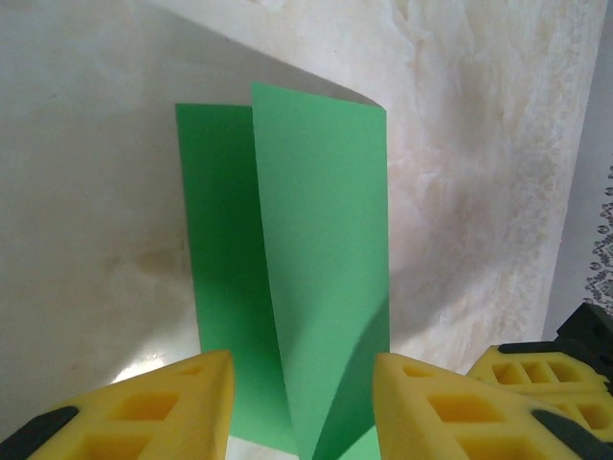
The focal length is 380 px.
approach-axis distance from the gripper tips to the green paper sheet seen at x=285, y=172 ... 2 centimetres
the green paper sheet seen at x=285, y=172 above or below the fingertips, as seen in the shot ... above
